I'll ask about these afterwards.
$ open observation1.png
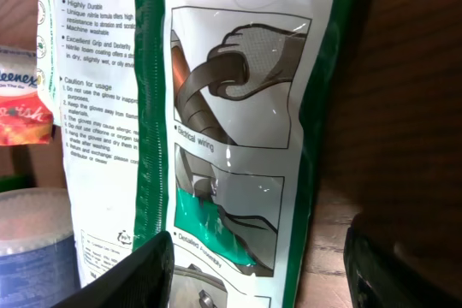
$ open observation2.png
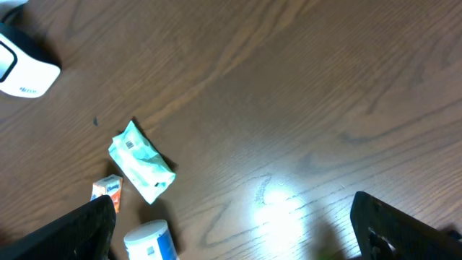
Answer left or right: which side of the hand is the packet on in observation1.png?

left

